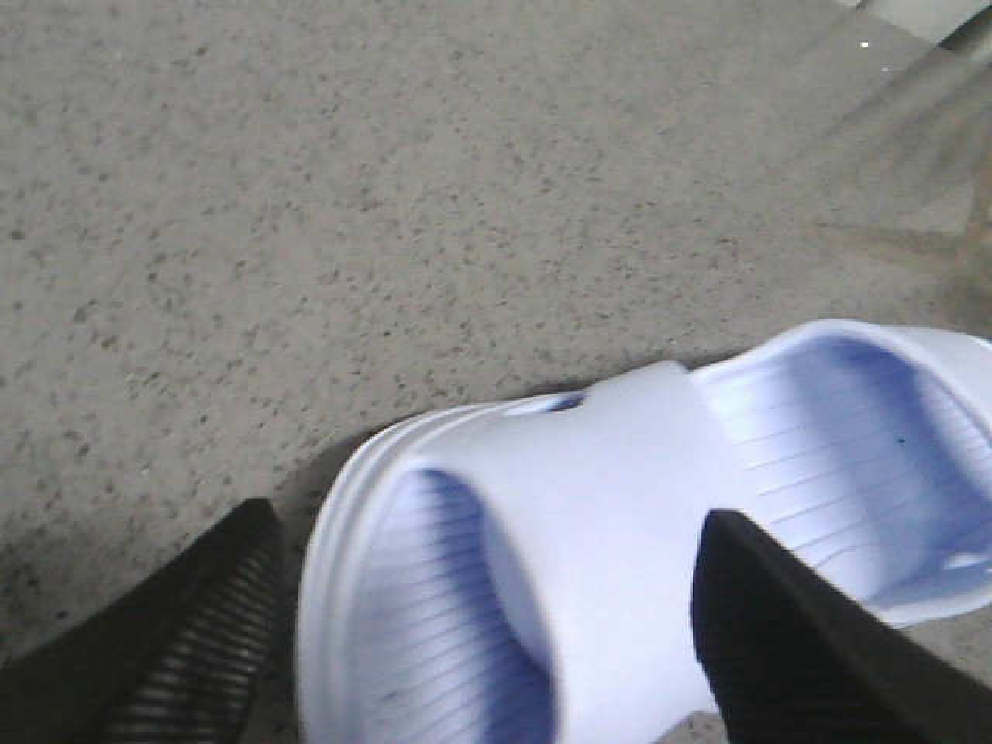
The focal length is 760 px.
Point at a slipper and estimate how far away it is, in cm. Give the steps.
Position in the image: (501, 554)
Endpoints: (610, 380), (688, 712)
Size in pixels = sqrt((688 - 610)^2 + (712 - 380)^2) = 341 px
True size ≈ 8.5 cm
Distance from the camera = focal length * true size / size in pixels = 760 * 8.5 / 341 = 18.9 cm
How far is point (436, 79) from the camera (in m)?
0.307
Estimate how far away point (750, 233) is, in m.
0.394
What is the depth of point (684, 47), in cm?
44.8
